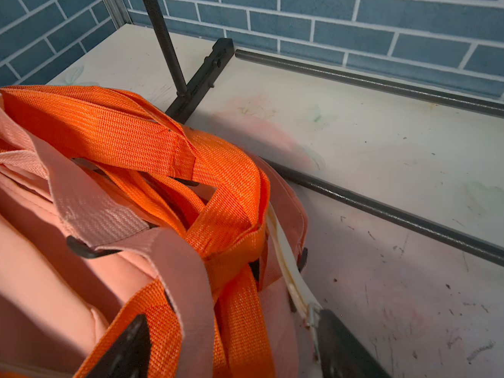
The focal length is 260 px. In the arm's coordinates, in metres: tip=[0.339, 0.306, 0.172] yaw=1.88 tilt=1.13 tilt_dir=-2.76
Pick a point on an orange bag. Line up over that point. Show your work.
Orange bag: pixel (100, 125)
Going straight down, the gripper lands at: (256, 361)
Gap right in the picture ~ -0.108 m
Gap up in the picture ~ 0.138 m
Picture right, in the arm's axes = (cos(yaw), sin(yaw)) = (cos(1.88), sin(1.88)) = (-0.304, 0.953)
Picture up, in the arm's axes = (-sin(yaw), cos(yaw)) = (-0.953, -0.304)
Move = gap right * picture right + gap up * picture up = -0.108 * (-0.304, 0.953) + 0.138 * (-0.953, -0.304) = (-0.099, -0.145) m
Target = tip + move = (0.339, 0.306) + (-0.099, -0.145) = (0.240, 0.161) m
Length of the move = sqrt((-0.099)**2 + (-0.145)**2) = 0.176 m
Lined up to begin with (within 0.02 m)? 0.176 >= 0.02, so no
